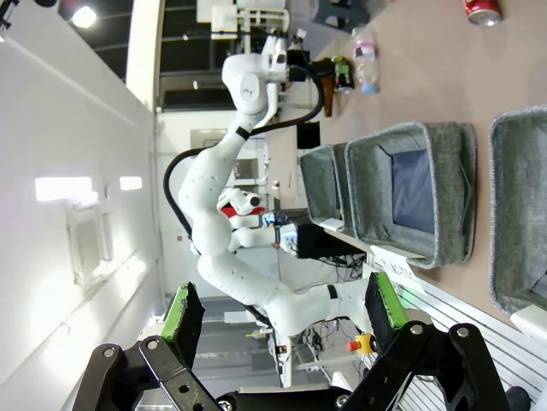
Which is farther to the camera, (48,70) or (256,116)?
(48,70)

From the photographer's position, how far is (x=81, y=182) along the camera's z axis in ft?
8.638

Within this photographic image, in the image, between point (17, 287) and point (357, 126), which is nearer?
point (357, 126)

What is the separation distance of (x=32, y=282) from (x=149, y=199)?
354.7 centimetres

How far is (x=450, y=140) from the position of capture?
0.394 meters

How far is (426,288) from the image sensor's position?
0.566 metres

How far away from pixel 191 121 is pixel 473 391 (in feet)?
20.465

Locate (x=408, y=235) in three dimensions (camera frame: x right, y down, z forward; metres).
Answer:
(0.275, 0.051, 0.595)

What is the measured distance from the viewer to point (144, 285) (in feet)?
14.167

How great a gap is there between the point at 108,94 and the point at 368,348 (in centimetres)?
388.2

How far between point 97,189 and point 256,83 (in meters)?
2.934

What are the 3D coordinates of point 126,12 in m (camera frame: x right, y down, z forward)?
(-2.966, -3.967, 4.833)

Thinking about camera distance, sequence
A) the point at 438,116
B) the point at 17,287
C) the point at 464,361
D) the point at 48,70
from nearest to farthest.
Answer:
the point at 464,361 → the point at 438,116 → the point at 17,287 → the point at 48,70

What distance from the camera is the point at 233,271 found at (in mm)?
841

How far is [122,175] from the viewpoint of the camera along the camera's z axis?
12.680ft

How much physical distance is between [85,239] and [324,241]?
2.263 metres

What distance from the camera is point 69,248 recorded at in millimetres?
2290

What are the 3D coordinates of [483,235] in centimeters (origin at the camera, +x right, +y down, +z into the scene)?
(32.0, 3.7, 40.1)

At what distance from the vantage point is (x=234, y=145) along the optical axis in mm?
802

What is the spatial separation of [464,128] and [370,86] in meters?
0.315

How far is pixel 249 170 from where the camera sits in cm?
572.0

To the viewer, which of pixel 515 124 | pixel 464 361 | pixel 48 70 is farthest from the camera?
pixel 48 70
